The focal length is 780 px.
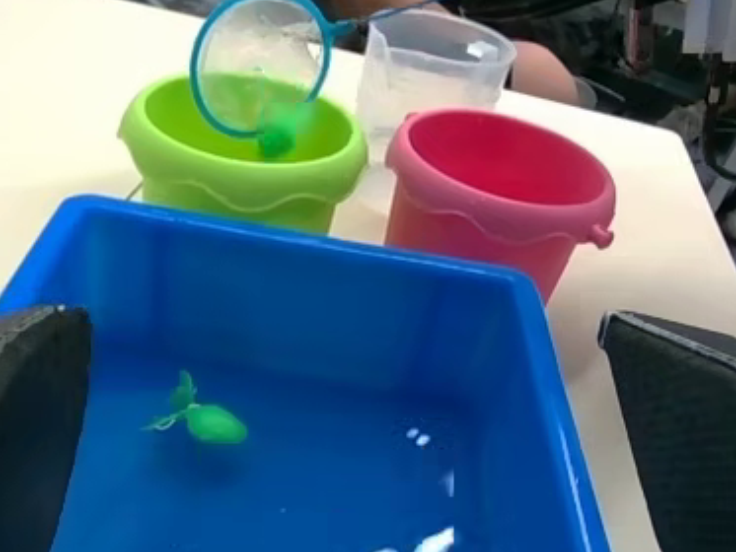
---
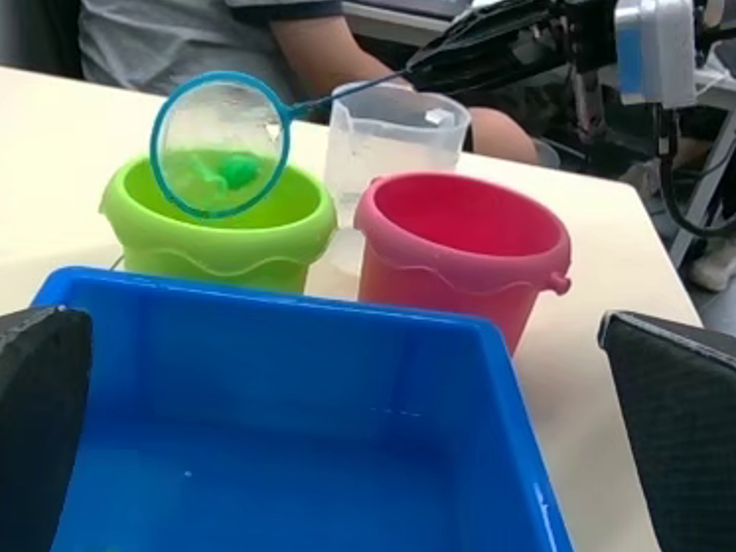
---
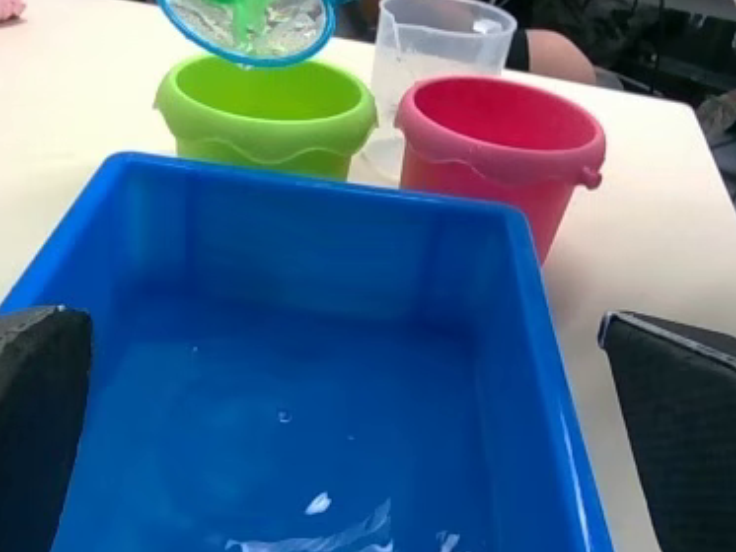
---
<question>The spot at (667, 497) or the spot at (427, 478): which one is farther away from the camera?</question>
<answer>the spot at (427, 478)</answer>
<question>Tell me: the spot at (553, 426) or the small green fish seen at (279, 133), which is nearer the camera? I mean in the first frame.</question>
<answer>the spot at (553, 426)</answer>
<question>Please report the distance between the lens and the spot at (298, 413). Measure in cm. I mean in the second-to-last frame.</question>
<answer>~34.3 cm</answer>
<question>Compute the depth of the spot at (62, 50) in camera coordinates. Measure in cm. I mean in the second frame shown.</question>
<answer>~100.6 cm</answer>
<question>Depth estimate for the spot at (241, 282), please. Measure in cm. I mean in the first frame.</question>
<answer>~30.9 cm</answer>
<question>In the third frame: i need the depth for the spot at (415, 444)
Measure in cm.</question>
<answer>~30.8 cm</answer>
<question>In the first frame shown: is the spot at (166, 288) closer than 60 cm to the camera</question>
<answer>yes</answer>
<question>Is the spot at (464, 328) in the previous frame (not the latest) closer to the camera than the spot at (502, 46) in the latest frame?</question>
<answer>yes</answer>
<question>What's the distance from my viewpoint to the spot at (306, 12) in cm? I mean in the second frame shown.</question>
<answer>~95.5 cm</answer>
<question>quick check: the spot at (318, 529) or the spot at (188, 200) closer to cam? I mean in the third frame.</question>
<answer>the spot at (318, 529)</answer>
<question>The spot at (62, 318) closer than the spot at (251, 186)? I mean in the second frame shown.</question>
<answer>yes</answer>
